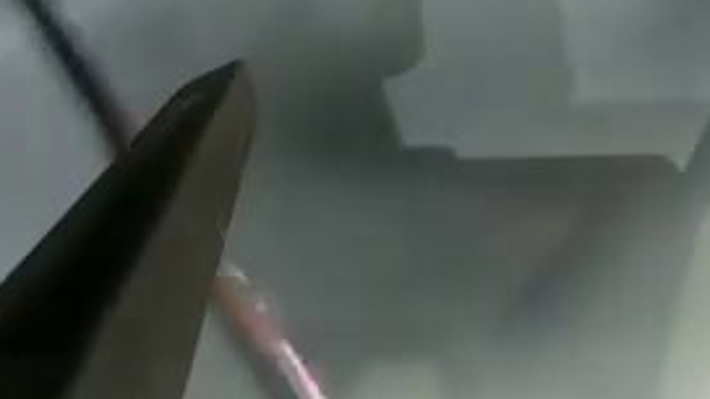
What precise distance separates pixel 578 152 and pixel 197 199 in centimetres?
7.6

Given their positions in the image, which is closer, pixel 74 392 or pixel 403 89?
pixel 74 392

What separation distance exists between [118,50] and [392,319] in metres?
0.07

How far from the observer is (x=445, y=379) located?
157 millimetres

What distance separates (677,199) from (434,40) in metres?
0.06

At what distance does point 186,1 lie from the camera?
16.8 centimetres

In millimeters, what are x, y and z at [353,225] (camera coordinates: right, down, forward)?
(0, 5, 161)

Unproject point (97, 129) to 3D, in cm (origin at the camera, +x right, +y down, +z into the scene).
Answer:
(-4.6, -1.3, 16.8)

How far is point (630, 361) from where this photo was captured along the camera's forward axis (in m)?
0.15

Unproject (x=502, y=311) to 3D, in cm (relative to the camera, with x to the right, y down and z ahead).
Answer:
(2.7, 2.1, 15.7)

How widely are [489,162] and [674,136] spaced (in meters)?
0.04

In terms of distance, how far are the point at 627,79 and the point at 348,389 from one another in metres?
0.08

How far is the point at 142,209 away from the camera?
0.10 meters

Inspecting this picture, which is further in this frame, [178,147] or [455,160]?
[455,160]

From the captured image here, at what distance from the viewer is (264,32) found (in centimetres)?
16.6

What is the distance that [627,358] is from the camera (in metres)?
0.15

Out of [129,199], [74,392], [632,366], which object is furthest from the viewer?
[632,366]

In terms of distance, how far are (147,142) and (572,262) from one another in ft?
0.27

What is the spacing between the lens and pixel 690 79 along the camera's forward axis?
0.15m

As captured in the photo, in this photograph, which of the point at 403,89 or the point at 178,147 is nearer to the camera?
the point at 178,147

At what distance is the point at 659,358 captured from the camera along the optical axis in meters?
0.15

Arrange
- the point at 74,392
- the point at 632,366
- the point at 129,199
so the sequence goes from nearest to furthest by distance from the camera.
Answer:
the point at 74,392, the point at 129,199, the point at 632,366

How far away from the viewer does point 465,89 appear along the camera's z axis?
16.0cm
